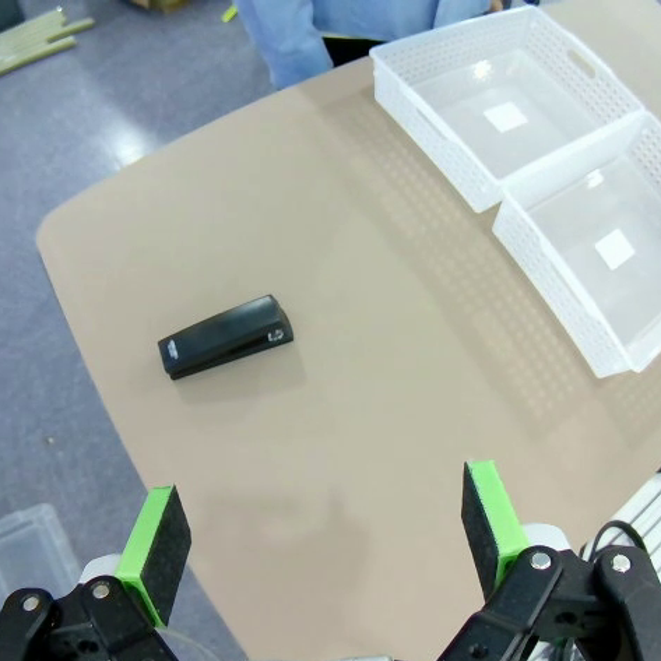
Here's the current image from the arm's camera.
Operator: How long is the stapler near (227, 338) (inches)?
Robot: 4.5 in
